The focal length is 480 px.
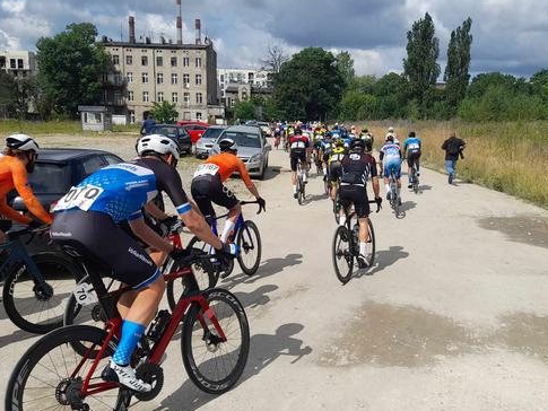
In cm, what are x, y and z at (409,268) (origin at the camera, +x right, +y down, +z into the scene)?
(201, 93, 701)

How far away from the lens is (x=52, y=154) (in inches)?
275

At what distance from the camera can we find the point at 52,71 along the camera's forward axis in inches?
3169

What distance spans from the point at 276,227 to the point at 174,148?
18.3 ft

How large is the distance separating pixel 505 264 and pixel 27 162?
21.1 feet

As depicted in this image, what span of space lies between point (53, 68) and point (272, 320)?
85737 millimetres

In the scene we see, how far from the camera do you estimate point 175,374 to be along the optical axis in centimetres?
410

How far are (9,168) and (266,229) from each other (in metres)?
5.42

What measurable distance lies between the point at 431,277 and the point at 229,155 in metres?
3.25

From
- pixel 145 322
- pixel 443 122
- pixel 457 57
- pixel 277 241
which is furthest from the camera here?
pixel 457 57

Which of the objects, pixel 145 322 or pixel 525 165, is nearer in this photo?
pixel 145 322

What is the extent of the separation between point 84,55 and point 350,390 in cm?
8782

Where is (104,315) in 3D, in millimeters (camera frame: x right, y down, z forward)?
(-1368, 897, 4025)

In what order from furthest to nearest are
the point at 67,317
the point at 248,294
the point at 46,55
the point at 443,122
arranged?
the point at 46,55 → the point at 443,122 → the point at 248,294 → the point at 67,317

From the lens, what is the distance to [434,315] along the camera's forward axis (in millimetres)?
5227

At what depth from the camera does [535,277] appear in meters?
6.52

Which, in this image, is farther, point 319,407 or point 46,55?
point 46,55

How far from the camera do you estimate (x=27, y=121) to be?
72552 mm

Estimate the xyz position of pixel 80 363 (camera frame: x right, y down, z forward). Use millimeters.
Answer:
(-1198, 985, 3093)

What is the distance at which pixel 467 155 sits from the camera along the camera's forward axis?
794 inches

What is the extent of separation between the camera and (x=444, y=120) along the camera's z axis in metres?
39.3

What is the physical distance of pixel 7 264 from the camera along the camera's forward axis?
487cm

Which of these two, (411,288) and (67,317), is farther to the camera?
(411,288)
